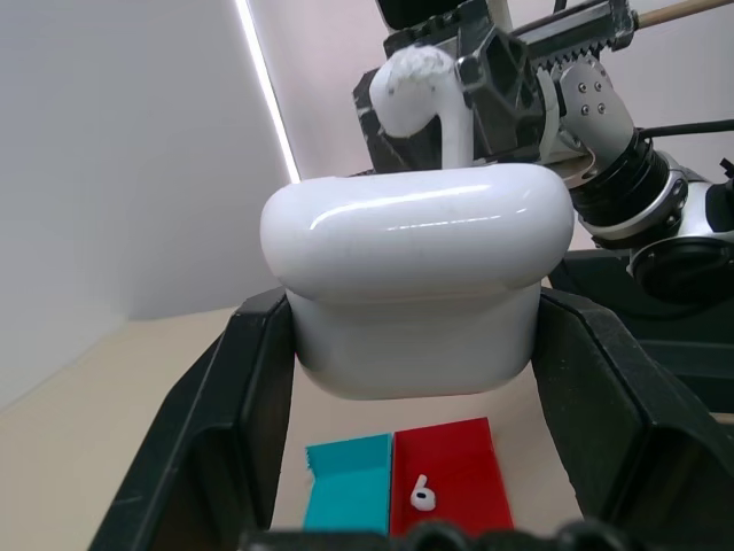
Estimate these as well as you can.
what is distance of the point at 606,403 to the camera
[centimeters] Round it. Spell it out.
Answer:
seven centimetres
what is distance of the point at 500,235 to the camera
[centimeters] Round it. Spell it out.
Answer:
seven centimetres
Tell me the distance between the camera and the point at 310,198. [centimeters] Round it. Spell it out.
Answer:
seven centimetres
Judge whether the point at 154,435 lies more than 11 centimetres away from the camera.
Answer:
no
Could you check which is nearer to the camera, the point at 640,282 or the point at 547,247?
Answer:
the point at 547,247
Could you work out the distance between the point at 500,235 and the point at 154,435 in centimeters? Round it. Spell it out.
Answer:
six centimetres
